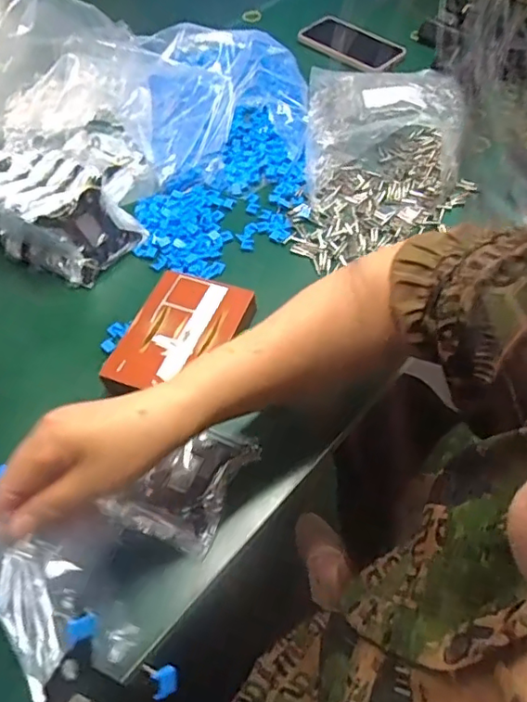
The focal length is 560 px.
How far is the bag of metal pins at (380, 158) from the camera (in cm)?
69.5
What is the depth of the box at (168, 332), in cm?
55.4
